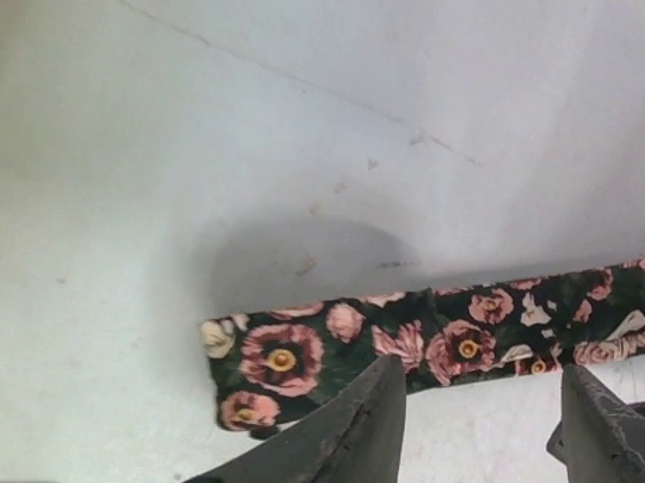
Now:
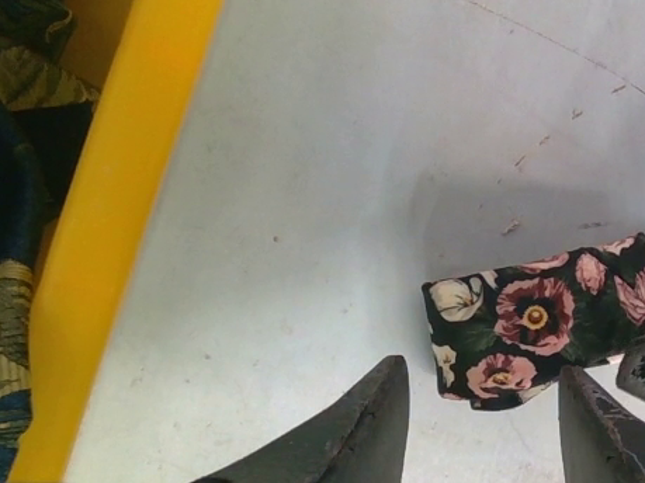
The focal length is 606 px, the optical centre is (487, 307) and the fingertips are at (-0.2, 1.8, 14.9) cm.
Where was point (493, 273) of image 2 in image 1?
[245, 316]
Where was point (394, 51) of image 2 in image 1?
[178, 107]
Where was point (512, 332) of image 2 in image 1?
[257, 372]
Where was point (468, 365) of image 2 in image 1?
[222, 399]
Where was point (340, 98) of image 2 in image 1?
[121, 150]
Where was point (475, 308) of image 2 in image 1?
[228, 347]
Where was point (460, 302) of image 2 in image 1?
[216, 341]
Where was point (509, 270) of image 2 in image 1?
[260, 315]
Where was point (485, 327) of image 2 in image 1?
[232, 366]
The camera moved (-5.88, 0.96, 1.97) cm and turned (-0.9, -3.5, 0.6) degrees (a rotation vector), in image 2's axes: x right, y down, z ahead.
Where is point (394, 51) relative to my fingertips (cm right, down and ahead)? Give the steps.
In image 1: (178, 107)
Lens distortion: small
With the camera's turn undone = (178, 107) rotated by (0.9, 3.5, -0.6) degrees = (220, 105)
Shift in x = 220 - 394 = -174 px
Pixels from centre = 220 - 487 = -267 px
Depth = (focal length × move right - pixels from centre × move ahead) / shift = (606 × (-5.88) - (-267) × 1.97) / (-174) = (-3563.28 - (-525.99)) / (-174) = -3037.29 / (-174) = 17.5 cm
Right of the camera = (x - centre x) × depth / focal length = (394 - 487) × 17.5 / 606 = -2.7 cm
Down from the camera = (y - centre y) × depth / focal length = (51 - 307) × 17.5 / 606 = -7.4 cm
Offset = (right, down, depth) - fingertips = (-2.7, -7.4, 17.5) - (-0.2, 1.8, 14.9) = (-2.5, -9.2, 2.6) cm
If I closed now, would that point be between the fingertips? no
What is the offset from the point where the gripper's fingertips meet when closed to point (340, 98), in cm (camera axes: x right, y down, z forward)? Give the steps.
In image 1: (121, 150)
Lens distortion: small
With the camera's turn undone = (121, 150) rotated by (0.9, 3.5, -0.6) degrees = (167, 149)
Shift in x = 167 - 340 = -173 px
Pixels from centre = 167 - 487 = -320 px
Depth = (focal length × move right - pixels from centre × move ahead) / shift = (606 × (-5.88) - (-320) × 1.97) / (-173) = (-3563.28 - (-630.4)) / (-173) = -2932.88 / (-173) = 17.0 cm
Right of the camera = (x - centre x) × depth / focal length = (340 - 487) × 17.0 / 606 = -4.1 cm
Down from the camera = (y - centre y) × depth / focal length = (98 - 307) × 17.0 / 606 = -5.9 cm
Offset = (right, down, depth) - fingertips = (-4.1, -5.9, 17.0) - (-0.2, 1.8, 14.9) = (-3.9, -7.7, 2.1) cm
If I closed now, would that point be between the fingertips? no
